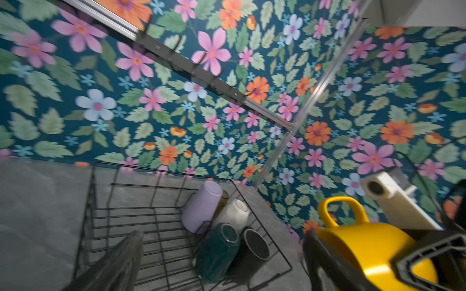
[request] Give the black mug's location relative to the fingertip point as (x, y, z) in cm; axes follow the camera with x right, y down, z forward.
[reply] [7.1, 18.7, 28.9]
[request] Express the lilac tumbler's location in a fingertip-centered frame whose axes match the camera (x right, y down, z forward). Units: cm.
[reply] [-6.5, 10.8, 35.5]
